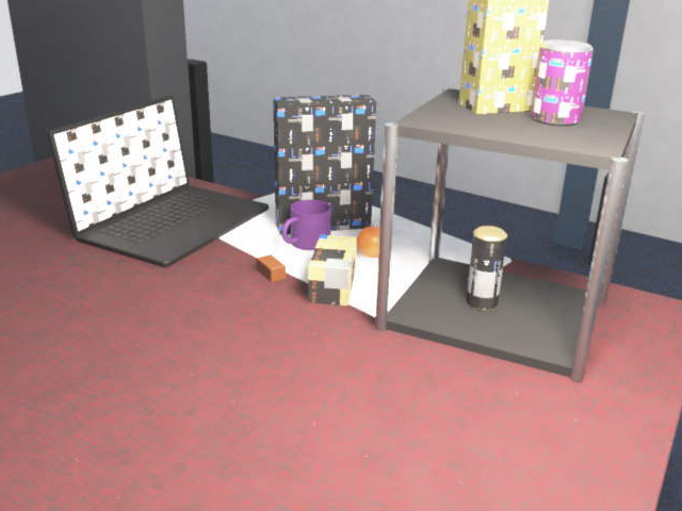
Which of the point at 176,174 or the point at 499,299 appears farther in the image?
the point at 176,174

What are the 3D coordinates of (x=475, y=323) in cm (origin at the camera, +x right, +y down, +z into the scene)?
(21.6, 10.9, 115.3)

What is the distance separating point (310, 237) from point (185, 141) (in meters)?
1.189

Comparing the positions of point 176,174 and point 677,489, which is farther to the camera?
point 677,489

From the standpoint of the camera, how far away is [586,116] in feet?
3.563

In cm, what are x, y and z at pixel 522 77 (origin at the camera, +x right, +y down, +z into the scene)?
(27.3, -26.8, 107.8)

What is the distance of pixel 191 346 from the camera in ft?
3.636

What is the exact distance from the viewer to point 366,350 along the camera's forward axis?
110.6 centimetres

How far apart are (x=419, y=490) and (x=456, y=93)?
66.0cm

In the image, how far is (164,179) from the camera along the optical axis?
5.322 feet

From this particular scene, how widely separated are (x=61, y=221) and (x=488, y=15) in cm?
97.4

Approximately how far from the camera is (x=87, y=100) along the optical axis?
2.408 m

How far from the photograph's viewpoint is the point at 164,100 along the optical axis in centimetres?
159.8

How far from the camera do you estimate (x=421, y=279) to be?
1285mm

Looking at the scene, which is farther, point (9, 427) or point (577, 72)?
point (577, 72)

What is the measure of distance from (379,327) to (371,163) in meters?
0.430

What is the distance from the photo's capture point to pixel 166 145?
161.7 centimetres
